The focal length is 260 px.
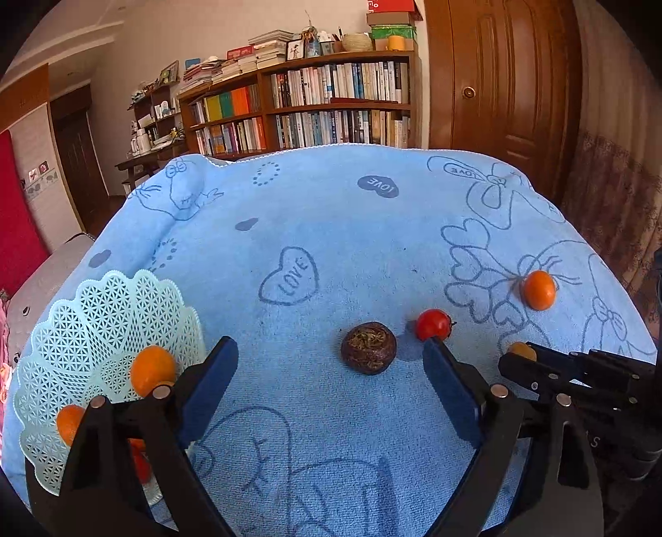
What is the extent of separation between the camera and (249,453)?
12.7cm

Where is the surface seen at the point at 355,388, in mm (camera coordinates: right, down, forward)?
(18, 82, 163)

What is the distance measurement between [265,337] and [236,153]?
1.675 metres

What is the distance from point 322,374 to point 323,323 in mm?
47

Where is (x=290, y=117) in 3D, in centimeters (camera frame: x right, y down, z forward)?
(-21.2, -86.2, 122.9)

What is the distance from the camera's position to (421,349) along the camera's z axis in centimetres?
18.1

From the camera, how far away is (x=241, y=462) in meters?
0.122

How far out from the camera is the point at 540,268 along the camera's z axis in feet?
0.757

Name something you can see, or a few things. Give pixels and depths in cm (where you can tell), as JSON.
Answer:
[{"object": "tomato", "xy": [433, 324], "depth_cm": 17.6}, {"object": "wooden door", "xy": [497, 83], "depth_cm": 77.6}, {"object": "bookshelf", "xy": [315, 108], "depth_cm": 111.4}, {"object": "mint lattice basket", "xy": [104, 314]}, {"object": "towel", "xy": [331, 215], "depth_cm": 32.6}, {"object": "brown fruit", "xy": [368, 348], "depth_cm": 16.4}]

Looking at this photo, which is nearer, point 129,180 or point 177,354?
point 177,354

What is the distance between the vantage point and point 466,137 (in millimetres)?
1043

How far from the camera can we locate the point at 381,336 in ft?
0.566

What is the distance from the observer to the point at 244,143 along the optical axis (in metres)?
1.457

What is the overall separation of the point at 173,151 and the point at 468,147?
6.449 ft

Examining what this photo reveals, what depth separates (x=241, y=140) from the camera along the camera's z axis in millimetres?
1450

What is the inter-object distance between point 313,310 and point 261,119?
145.5 centimetres

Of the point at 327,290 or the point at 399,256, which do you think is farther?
the point at 399,256

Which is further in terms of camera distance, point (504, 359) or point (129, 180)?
point (129, 180)
